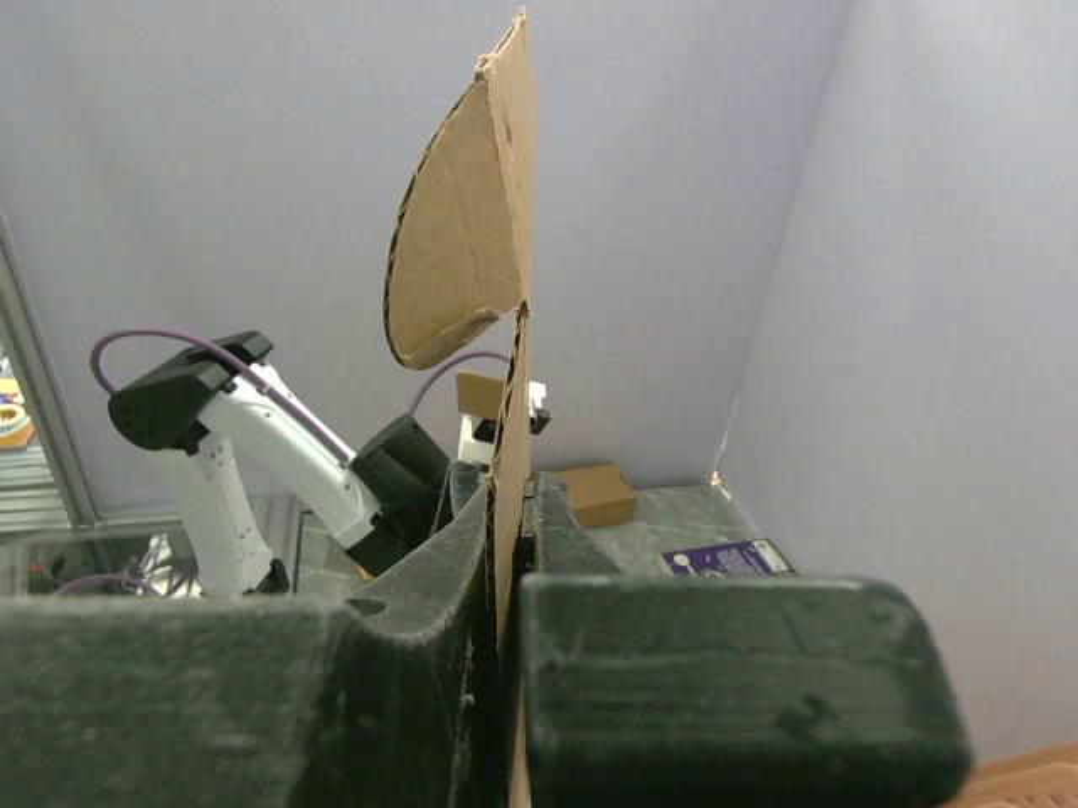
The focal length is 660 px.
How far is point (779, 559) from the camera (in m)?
1.04
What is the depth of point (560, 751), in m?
0.03
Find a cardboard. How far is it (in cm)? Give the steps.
Pixel: (600, 497)
Edges: (594, 467), (603, 525)
Size in the image = sqrt((603 - 594)^2 + (525 - 467)^2) = 59 px
Real size ≈ 10.0 cm
Distance = focal length * real size / size in the image = 660 * 10.0 / 59 = 111.9 cm
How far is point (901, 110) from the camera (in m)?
0.77
